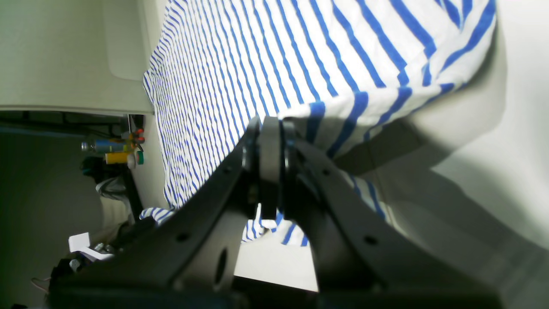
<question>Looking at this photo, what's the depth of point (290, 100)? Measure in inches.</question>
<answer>9.5 inches</answer>
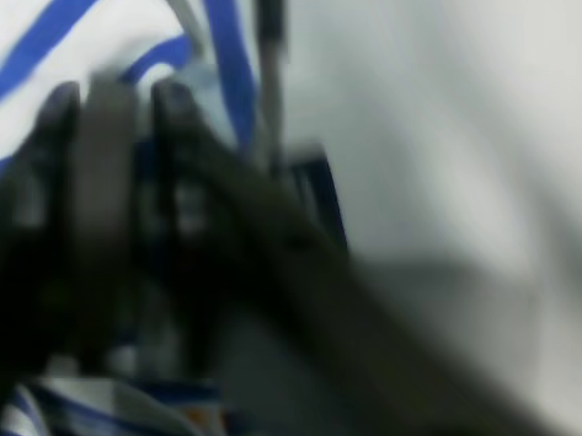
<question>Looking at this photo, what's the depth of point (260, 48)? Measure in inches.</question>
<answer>5.2 inches</answer>
